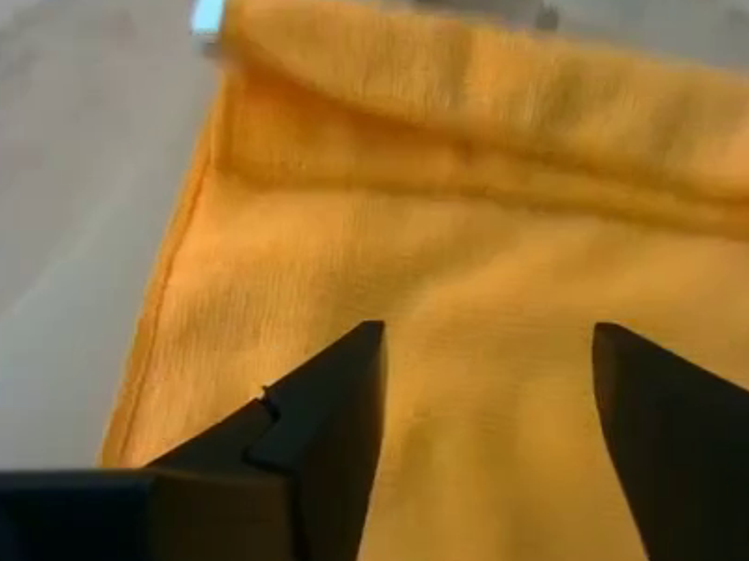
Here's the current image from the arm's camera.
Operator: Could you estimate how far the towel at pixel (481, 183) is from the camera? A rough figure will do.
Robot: 17 cm
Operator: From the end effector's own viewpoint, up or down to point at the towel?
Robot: up
